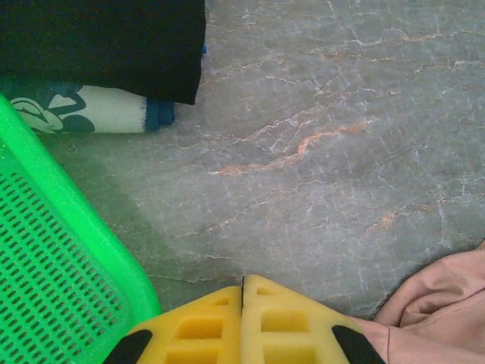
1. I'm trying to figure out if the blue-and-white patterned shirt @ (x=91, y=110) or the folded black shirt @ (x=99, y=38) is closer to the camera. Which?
the folded black shirt
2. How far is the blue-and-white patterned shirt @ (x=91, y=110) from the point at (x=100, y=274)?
14.0 centimeters
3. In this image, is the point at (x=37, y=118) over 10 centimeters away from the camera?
yes
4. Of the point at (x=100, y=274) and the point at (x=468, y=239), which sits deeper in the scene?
the point at (x=468, y=239)
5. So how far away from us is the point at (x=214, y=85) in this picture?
30.6 centimeters
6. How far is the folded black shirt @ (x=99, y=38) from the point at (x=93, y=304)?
21.0 centimeters
